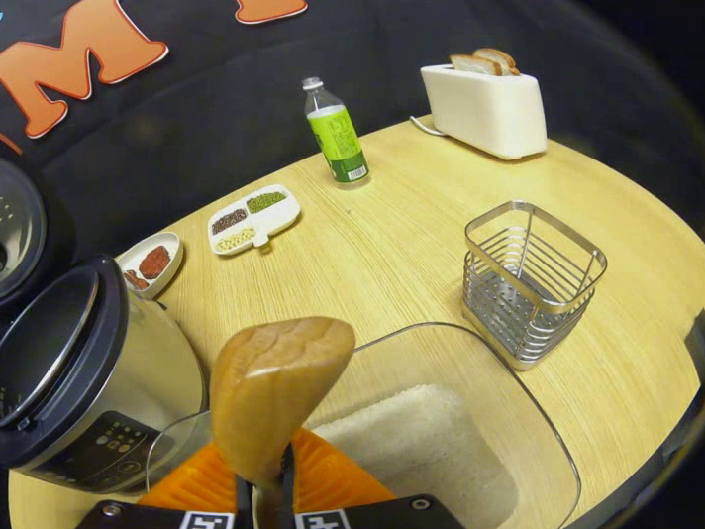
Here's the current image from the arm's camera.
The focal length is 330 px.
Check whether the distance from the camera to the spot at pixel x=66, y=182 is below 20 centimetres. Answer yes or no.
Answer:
no
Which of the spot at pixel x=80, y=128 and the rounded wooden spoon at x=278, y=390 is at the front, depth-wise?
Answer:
rounded wooden spoon at x=278, y=390
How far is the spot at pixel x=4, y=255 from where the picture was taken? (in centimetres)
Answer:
17.5
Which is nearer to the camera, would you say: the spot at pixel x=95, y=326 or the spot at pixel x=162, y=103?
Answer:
spot at pixel x=95, y=326
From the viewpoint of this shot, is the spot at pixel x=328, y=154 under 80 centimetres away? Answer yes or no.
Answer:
yes
